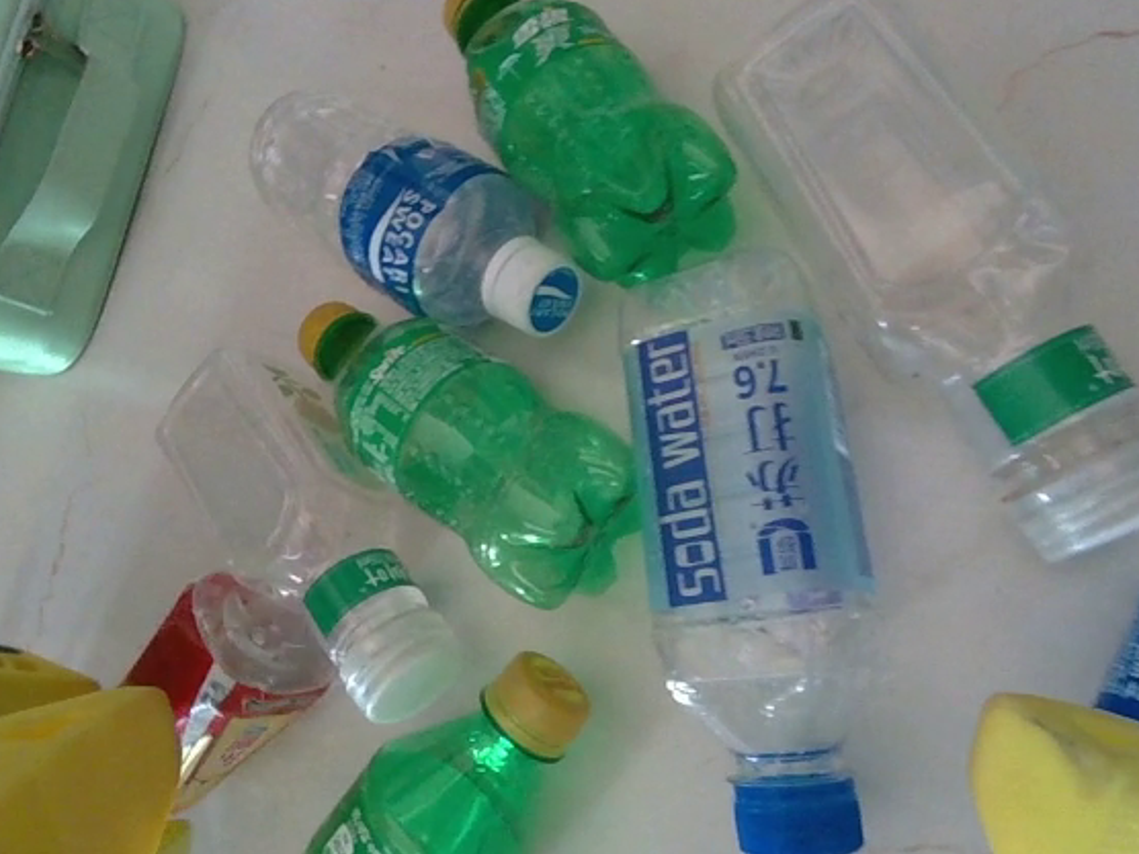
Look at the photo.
For a 0.08 meters opening, is the white cap at (x=529, y=285) narrow enough?
Yes.
The blue cap at (x=793, y=818) or the white cap at (x=529, y=285), farther from camera? Use a full sentence.
As for the blue cap at (x=793, y=818) and the white cap at (x=529, y=285), the farther away is the white cap.
